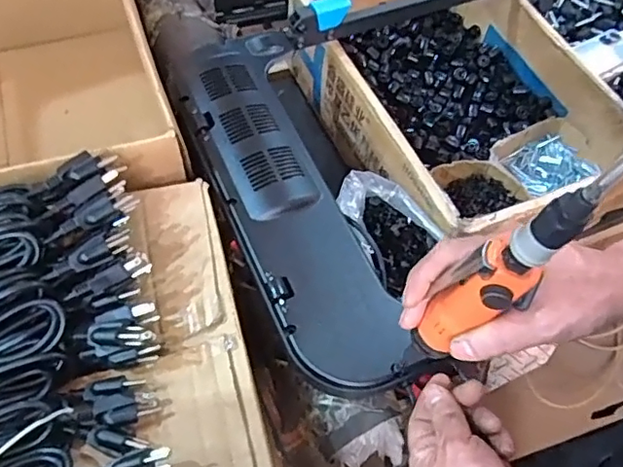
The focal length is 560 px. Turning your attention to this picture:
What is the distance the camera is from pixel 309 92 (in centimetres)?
97.4

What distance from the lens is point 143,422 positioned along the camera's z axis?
0.494 m

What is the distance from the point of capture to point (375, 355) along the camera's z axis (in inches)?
21.22

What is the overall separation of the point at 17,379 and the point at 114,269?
0.411ft

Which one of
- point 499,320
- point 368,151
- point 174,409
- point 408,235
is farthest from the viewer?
point 368,151

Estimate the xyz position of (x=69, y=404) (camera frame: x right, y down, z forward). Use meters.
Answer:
(-0.211, 0.149, 0.490)

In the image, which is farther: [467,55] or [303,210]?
[467,55]

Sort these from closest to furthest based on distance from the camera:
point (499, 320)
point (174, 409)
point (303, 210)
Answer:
point (499, 320), point (174, 409), point (303, 210)

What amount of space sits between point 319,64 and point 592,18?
1.897ft

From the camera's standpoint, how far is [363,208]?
69.8 centimetres

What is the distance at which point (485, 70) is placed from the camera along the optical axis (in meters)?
0.968

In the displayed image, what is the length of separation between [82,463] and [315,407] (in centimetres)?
21.9

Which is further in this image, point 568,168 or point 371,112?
point 568,168

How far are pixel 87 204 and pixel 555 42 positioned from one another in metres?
0.716

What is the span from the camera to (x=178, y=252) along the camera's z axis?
0.575 m

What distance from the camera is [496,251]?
0.351 meters

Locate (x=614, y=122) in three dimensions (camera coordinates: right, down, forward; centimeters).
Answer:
(43.3, -15.9, 80.3)

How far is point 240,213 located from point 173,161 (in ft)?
0.310

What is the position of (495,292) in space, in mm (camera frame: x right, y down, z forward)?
(116, 37, 355)

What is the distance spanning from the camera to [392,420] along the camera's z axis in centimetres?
57.0

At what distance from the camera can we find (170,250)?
577mm

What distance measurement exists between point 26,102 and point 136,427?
28.94 inches

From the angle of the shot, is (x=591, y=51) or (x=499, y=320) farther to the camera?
(x=591, y=51)
